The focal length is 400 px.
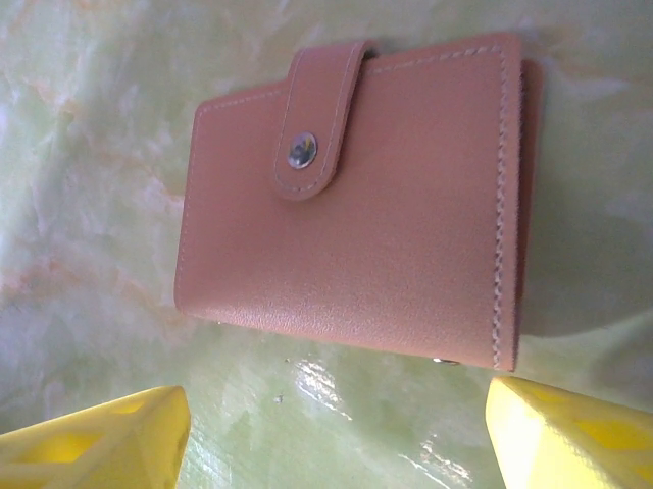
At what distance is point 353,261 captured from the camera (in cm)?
9.8

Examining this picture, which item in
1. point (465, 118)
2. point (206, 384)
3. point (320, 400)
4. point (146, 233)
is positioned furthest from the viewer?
point (146, 233)

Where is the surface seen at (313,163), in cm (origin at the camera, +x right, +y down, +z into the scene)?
(-0.4, -2.1, 10.3)

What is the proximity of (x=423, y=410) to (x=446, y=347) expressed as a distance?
31 mm

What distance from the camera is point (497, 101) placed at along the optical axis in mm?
85

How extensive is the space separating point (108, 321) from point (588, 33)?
19.8cm

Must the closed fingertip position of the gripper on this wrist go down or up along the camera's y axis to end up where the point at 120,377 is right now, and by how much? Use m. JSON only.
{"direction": "down", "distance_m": 0.020}

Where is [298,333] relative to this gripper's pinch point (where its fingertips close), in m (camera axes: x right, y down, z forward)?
(-0.010, -0.013, 0.014)

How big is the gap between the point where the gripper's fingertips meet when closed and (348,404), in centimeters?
2.8

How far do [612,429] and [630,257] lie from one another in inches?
1.55

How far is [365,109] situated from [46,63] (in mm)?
203

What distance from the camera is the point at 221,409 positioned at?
141mm

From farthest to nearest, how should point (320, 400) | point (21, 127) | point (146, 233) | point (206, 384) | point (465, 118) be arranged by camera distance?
point (21, 127) > point (146, 233) > point (206, 384) > point (320, 400) > point (465, 118)

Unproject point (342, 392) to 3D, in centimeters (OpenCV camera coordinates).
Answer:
(0.4, 4.5, 12.0)

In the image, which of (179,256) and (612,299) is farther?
(179,256)

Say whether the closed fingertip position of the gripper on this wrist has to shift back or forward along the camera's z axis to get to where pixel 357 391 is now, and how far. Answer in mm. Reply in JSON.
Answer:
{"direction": "forward", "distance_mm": 25}

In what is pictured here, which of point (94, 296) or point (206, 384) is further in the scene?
point (94, 296)

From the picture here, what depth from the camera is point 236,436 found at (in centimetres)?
13.7

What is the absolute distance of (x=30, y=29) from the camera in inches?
8.63

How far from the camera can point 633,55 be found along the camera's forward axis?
0.296ft

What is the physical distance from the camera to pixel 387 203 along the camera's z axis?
0.095m

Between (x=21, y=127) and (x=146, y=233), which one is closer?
(x=146, y=233)

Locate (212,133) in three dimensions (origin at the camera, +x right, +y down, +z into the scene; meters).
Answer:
(-0.039, -0.037, 0.132)

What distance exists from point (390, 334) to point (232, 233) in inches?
2.28

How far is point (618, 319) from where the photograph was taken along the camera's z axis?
0.089 m

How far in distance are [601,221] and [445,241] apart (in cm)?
3.8

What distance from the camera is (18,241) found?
0.214 metres
